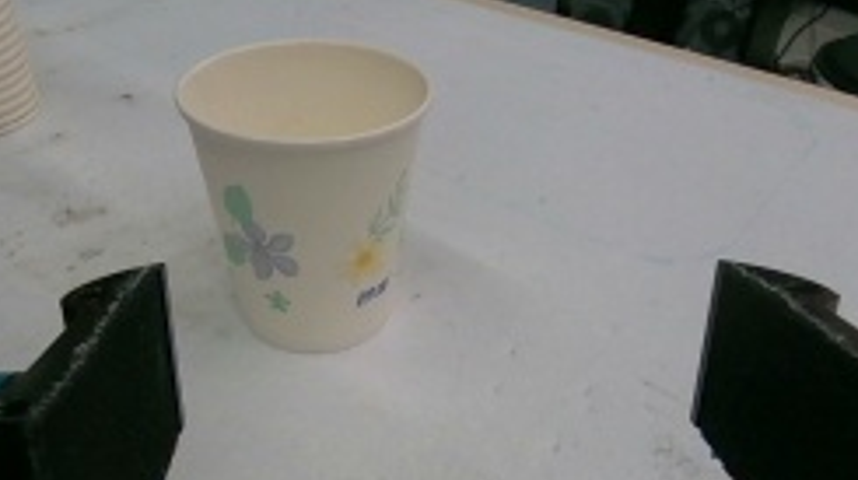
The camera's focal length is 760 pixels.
length of the cup seen at (302, 110) (m): 0.096
width (the cup seen at (302, 110)) (m): 0.060
